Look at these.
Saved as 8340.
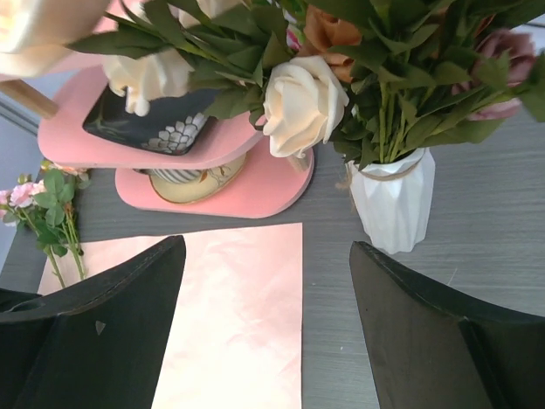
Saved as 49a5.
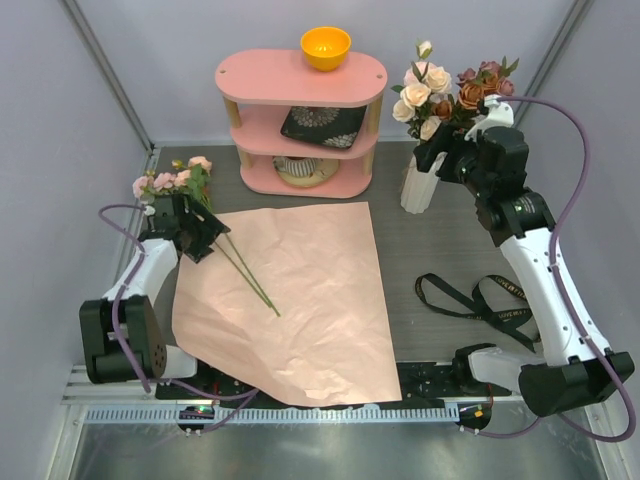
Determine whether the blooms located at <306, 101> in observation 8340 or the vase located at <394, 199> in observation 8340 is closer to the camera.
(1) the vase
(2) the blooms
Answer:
2
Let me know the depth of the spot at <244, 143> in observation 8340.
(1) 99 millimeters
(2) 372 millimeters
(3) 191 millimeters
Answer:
2
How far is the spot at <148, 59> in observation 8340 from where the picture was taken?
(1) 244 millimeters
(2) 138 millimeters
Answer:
2
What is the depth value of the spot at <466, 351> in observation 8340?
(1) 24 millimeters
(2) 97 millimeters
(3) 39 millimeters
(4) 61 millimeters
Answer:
4
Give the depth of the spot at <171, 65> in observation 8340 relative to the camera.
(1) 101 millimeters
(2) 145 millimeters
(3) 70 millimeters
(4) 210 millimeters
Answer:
2
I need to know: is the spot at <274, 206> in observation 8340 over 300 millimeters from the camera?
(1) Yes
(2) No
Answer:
1
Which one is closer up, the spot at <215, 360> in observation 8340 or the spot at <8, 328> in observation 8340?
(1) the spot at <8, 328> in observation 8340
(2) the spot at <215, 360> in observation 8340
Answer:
1
